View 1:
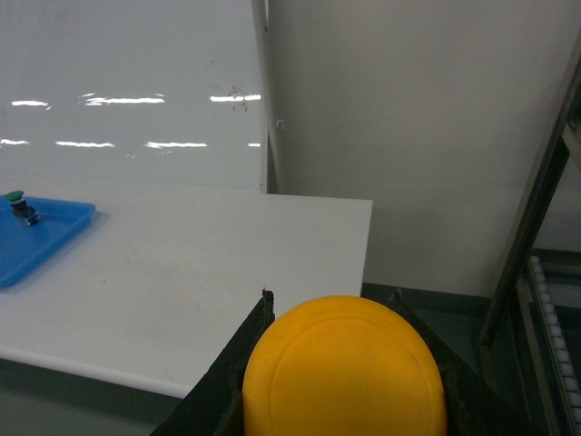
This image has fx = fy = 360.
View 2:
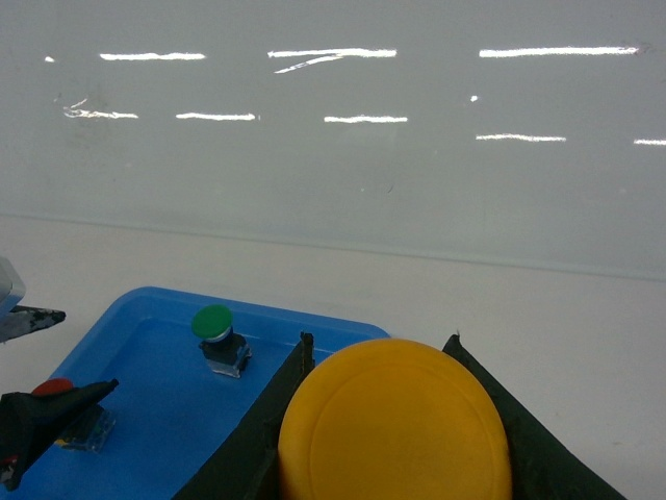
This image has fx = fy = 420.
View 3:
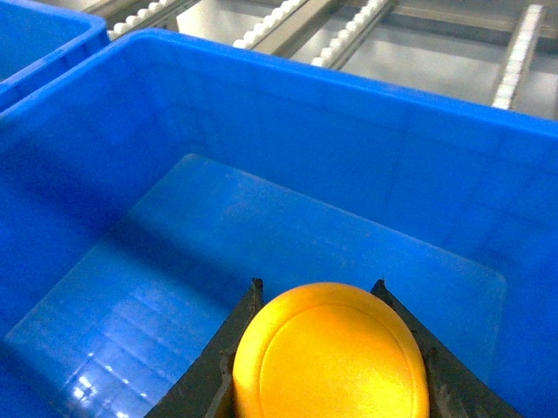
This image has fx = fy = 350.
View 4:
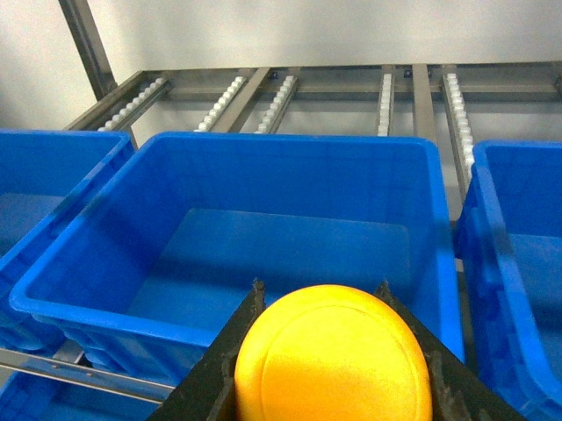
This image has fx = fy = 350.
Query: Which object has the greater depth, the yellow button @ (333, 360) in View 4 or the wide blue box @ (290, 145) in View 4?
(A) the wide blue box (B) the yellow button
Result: (A)
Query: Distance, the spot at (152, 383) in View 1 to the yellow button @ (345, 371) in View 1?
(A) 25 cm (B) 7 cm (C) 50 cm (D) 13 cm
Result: (C)
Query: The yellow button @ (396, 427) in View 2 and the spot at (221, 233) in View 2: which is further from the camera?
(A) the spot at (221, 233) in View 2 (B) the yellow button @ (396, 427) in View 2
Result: (A)
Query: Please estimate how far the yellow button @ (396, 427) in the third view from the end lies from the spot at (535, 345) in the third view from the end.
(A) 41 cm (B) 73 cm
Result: (A)
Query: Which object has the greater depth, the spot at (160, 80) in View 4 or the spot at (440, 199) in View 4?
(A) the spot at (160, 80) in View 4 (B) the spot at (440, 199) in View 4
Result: (A)
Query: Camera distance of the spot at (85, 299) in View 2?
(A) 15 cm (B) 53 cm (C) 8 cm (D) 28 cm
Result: (B)
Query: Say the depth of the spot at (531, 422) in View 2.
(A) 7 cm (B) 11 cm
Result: (A)
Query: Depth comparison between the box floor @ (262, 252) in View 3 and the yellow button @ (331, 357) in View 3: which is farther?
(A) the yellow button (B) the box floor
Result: (B)
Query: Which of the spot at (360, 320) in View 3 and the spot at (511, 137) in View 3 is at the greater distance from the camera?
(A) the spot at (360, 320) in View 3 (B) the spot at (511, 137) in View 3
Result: (B)
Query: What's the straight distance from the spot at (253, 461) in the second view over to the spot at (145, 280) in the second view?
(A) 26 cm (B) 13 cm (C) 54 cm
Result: (C)
